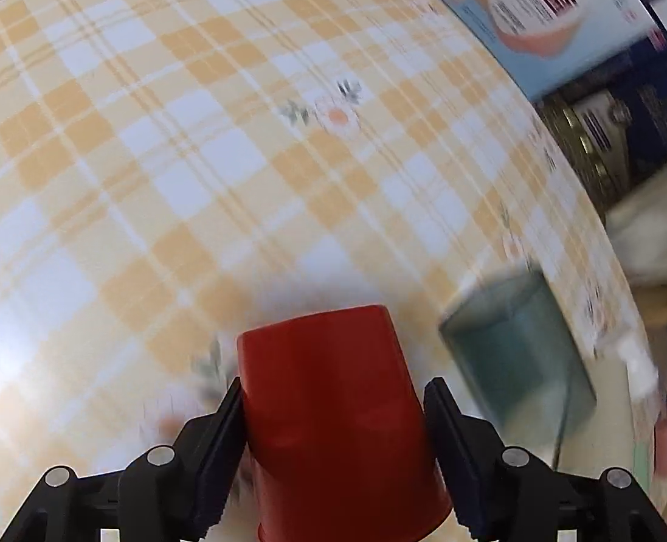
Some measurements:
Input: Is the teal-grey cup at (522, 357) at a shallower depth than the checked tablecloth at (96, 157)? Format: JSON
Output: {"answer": false}
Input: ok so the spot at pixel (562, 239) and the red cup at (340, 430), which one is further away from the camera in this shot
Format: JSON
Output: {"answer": "spot at pixel (562, 239)"}
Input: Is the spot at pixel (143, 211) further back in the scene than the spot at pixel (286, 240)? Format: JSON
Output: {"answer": false}
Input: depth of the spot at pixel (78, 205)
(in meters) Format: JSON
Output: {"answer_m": 0.141}
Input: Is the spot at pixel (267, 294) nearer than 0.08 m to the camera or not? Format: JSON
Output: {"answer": false}
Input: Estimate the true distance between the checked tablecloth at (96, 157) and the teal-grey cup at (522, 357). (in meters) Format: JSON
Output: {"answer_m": 0.236}
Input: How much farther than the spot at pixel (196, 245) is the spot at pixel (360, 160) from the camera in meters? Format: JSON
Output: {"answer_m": 0.059}
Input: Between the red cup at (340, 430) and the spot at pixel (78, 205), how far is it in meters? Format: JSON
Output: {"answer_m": 0.148}
